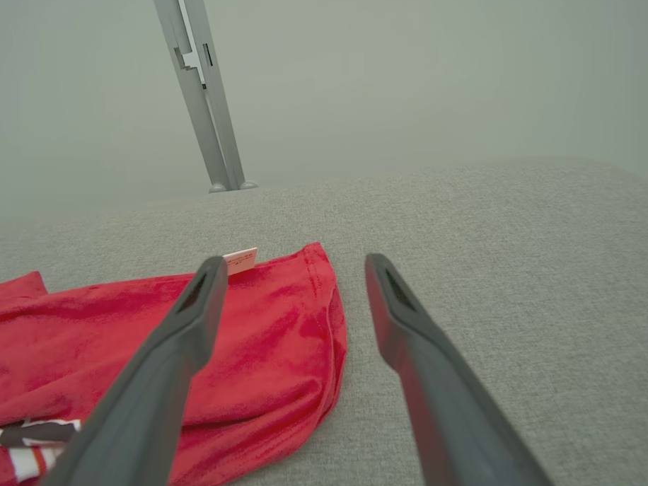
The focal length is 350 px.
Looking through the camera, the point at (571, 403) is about 19.0 cm away.
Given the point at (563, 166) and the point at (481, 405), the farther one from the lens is the point at (563, 166).
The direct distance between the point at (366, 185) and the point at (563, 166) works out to 21.7 cm.
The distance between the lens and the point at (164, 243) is 32.5 cm.
